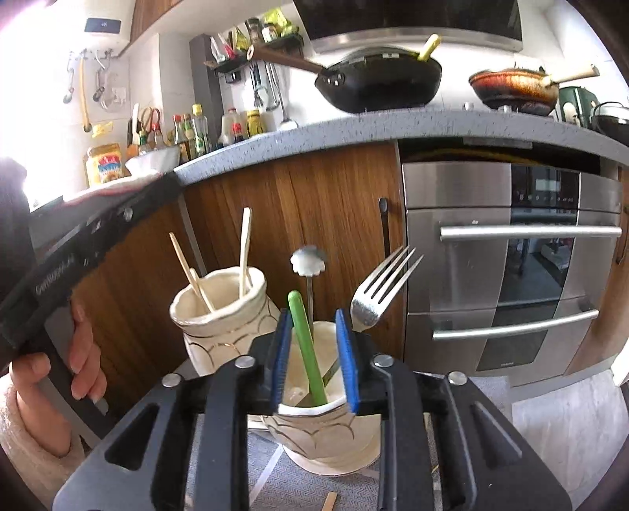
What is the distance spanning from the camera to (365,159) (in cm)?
36.1

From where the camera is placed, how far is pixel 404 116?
288 mm

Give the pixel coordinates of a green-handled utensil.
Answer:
(307, 346)

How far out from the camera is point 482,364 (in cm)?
44.7

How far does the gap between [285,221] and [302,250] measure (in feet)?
0.884

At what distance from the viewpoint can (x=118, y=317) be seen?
0.338 meters

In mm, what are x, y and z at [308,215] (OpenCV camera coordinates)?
(-6, -76, 433)

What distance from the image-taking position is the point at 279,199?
436 mm

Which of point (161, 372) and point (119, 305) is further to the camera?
point (161, 372)

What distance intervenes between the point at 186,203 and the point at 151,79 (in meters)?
0.749

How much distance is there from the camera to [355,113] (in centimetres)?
56.4

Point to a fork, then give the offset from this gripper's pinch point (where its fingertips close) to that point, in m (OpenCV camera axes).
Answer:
[379,291], offset (0.041, -0.016, 0.015)

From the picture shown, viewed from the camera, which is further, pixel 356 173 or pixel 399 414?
pixel 356 173

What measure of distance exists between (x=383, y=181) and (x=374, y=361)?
345 millimetres

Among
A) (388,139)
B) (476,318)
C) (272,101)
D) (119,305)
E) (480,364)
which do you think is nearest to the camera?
(388,139)

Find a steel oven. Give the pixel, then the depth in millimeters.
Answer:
(511, 256), 337 millimeters

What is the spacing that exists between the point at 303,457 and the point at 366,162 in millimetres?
395

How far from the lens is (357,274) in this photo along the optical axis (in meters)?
0.451

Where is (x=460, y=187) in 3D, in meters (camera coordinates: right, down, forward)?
(0.241, -0.115, 0.328)

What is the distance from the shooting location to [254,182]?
0.436 metres
